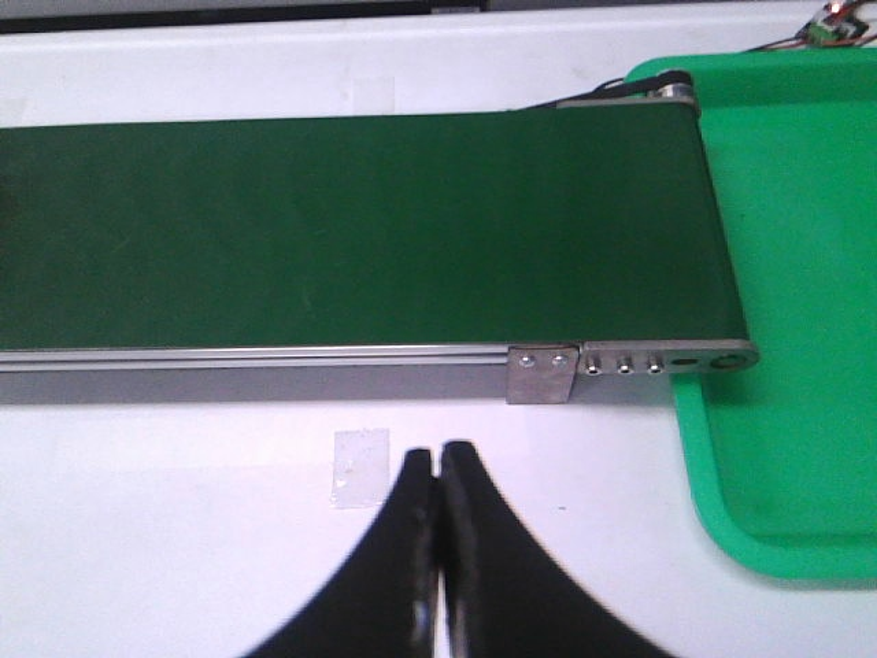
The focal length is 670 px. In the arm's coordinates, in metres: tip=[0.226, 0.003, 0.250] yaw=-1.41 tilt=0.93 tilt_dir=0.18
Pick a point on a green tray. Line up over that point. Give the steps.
Green tray: pixel (781, 432)
Where the gripper would land: (465, 656)
Gap right in the image ~ 0.168 m
Gap up in the image ~ 0.100 m
Image right, in the arm's axes = (cos(yaw), sin(yaw)) = (cos(-1.41), sin(-1.41)) = (0.160, -0.987)
Image up, in the arm's axes = (-sin(yaw), cos(yaw)) = (0.987, 0.160)
Move = gap right * image right + gap up * image up = 0.168 * (0.160, -0.987) + 0.100 * (0.987, 0.160) = (0.126, -0.150) m
Target = tip + move = (0.226, 0.003) + (0.126, -0.150) = (0.352, -0.147) m
Distance to move = sqrt(0.126**2 + (-0.150)**2) = 0.196 m
Lined up before the move (within 0.02 m)? 0.196 >= 0.02, so no
